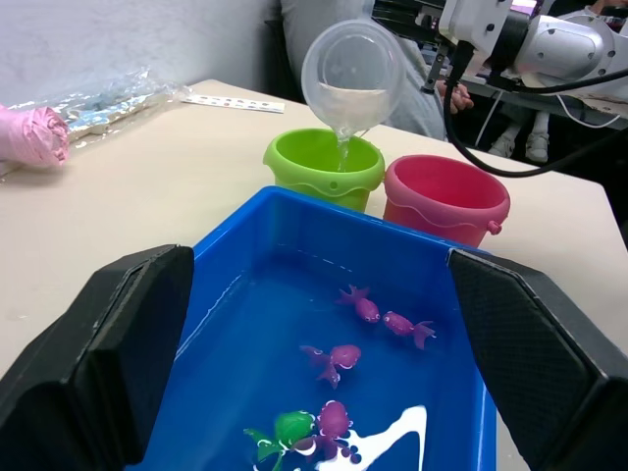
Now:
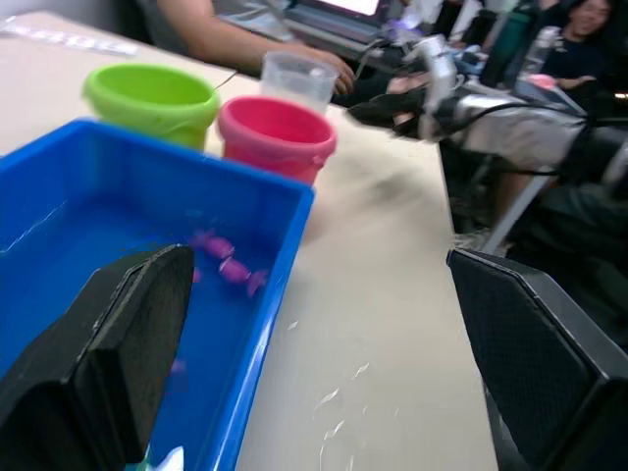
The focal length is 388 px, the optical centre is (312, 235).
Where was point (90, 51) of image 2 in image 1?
[249, 109]
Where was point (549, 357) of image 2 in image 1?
on the gripper
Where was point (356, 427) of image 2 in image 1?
out of view
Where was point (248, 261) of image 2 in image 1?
[408, 317]
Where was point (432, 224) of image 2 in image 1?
[604, 280]
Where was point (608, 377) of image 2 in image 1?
on the gripper
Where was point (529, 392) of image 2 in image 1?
on the gripper
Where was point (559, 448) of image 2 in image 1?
on the gripper
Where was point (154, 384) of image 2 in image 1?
on the gripper
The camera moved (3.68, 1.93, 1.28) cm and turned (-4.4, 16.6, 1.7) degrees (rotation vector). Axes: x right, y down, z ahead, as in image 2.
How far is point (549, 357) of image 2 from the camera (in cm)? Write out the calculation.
Same point in image 1: it moves with the camera, so can't triangulate
Depth ≈ 6.3 cm
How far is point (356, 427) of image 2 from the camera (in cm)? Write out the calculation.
Same point in image 1: out of view, so can't triangulate
Depth ≈ 23.6 cm
